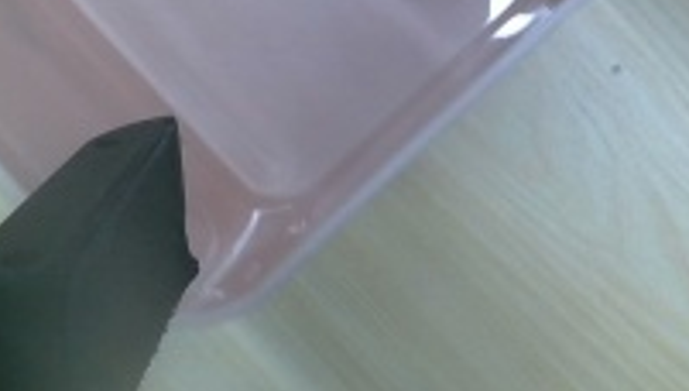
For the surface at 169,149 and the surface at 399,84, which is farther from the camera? The surface at 399,84.
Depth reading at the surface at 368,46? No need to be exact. About 27 centimeters.
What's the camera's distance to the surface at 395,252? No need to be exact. About 28 centimeters.
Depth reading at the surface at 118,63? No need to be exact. About 27 centimeters.
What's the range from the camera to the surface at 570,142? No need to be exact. About 27 centimeters.
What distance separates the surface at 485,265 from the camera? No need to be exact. About 28 centimeters.
